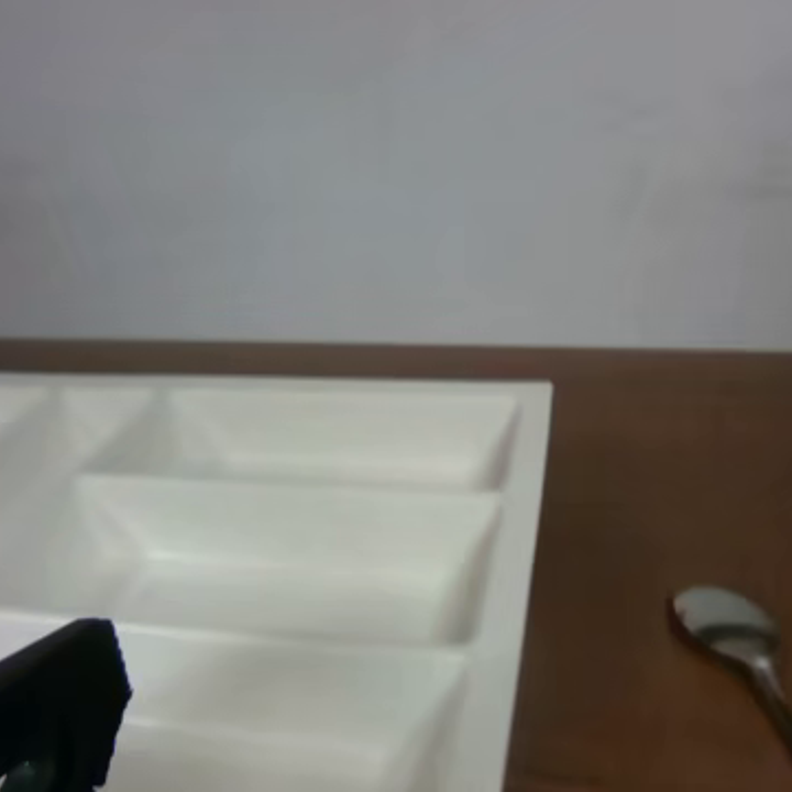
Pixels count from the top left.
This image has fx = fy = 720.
Question: For 'the gripper does not have the metal spoon at [724, 625] on its ___ side' to be inaccurate in the camera view, which word goes in the blank, left or right?
[a] left
[b] right
Answer: [b] right

Question: A puck slides from the metal spoon at [724, 625] horizontally toward the left border of the image. Will it go over the image's central vertical line?
[a] yes
[b] no
Answer: [a] yes

